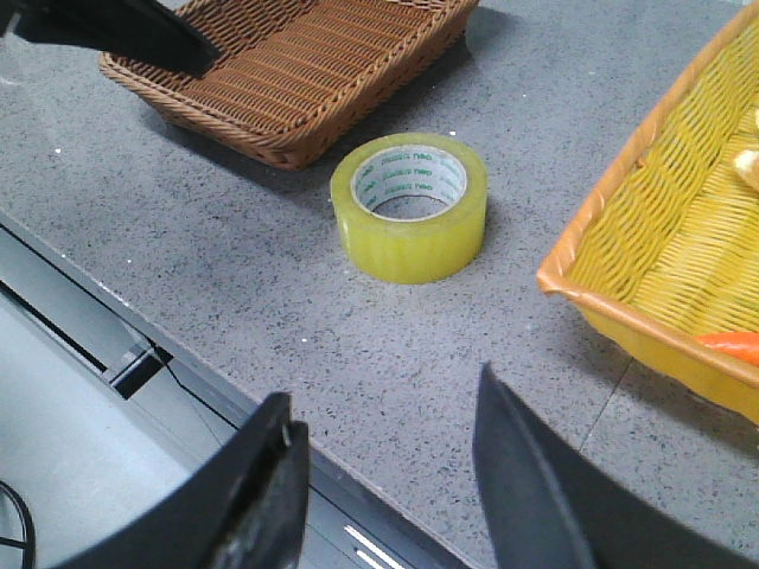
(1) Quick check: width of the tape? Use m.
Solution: Probably around 0.101m.
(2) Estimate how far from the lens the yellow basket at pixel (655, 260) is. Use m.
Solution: Approximately 0.382m.
